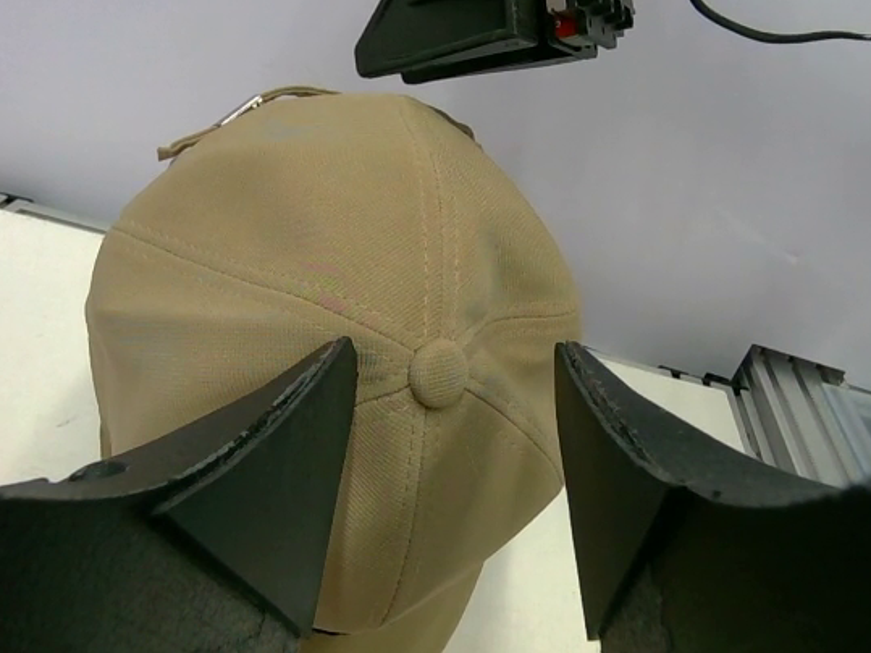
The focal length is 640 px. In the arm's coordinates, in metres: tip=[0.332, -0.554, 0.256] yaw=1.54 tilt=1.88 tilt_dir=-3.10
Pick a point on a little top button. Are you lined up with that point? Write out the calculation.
Little top button: pixel (440, 361)
Going straight down, the gripper lands at: (438, 419)
Error right in the image ≈ -0.002 m
Error up in the image ≈ 0.008 m
Image right, in the arm's axes = (cos(yaw), sin(yaw)) = (cos(1.54), sin(1.54)) = (0.031, 1.000)
Image up, in the arm's axes = (-sin(yaw), cos(yaw)) = (-1.000, 0.031)
Move = error right × image right + error up × image up = -0.002 × (0.031, 1.000) + 0.008 × (-1.000, 0.031) = (-0.008, -0.002) m
Target = tip + move = (0.332, -0.554) + (-0.008, -0.002) = (0.324, -0.556) m
Distance to move = √((-0.008)² + (-0.002)²) = 0.008 m
Lined up (within 0.02 m)? 0.008 < 0.02, so yes
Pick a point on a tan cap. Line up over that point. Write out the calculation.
Tan cap: pixel (325, 215)
Going straight down, the gripper lands at: (438, 419)
Error right in the image ≈ -0.038 m
Error up in the image ≈ 0.030 m
Image right, in the arm's axes = (cos(yaw), sin(yaw)) = (cos(1.54), sin(1.54)) = (0.031, 1.000)
Image up, in the arm's axes = (-sin(yaw), cos(yaw)) = (-1.000, 0.031)
Move = error right × image right + error up × image up = -0.038 × (0.031, 1.000) + 0.030 × (-1.000, 0.031) = (-0.031, -0.037) m
Target = tip + move = (0.332, -0.554) + (-0.031, -0.037) = (0.301, -0.591) m
Distance to move = √((-0.031)² + (-0.037)²) = 0.048 m
Lined up to begin with (within 0.02 m)? 0.048 ≥ 0.02, so no
